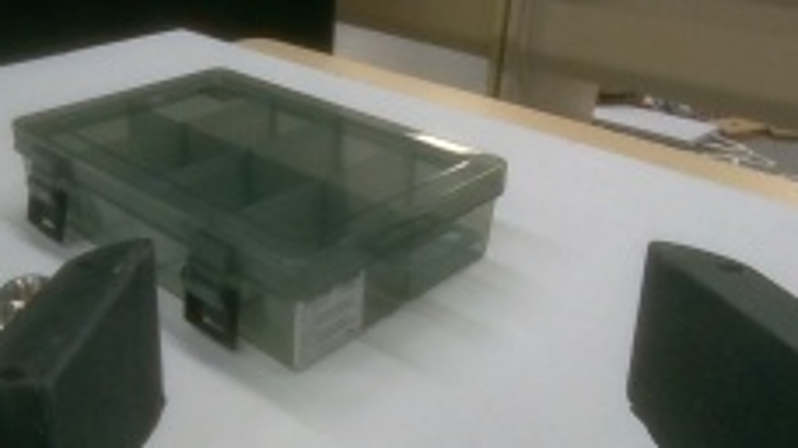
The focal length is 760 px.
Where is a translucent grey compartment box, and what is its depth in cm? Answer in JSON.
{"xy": [309, 211], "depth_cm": 31.0}
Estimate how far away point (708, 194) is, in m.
0.420
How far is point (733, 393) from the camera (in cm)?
8.2
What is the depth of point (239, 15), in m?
1.405
